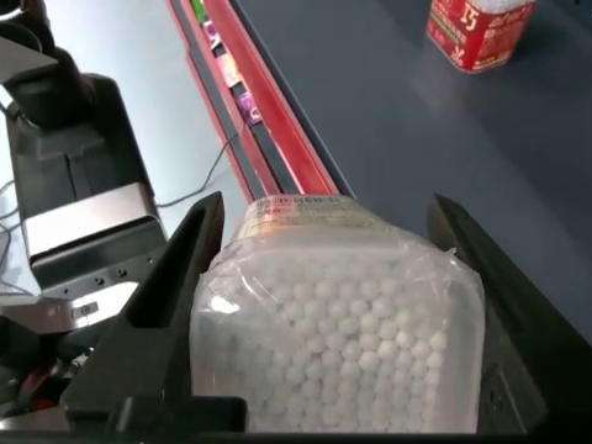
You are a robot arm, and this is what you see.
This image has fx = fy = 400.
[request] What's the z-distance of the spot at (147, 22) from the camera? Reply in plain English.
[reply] The camera is separated from the spot at (147, 22) by 1.732 m.
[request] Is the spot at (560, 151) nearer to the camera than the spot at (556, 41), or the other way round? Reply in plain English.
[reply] Between the spot at (556, 41) and the spot at (560, 151), the one that comes first in depth is the spot at (560, 151).
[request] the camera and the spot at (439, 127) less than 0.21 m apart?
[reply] no
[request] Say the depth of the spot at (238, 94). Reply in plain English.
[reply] The estimated depth of the spot at (238, 94) from the camera is 0.909 m.
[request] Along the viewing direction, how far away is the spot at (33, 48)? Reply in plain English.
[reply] The camera is separated from the spot at (33, 48) by 0.383 m.
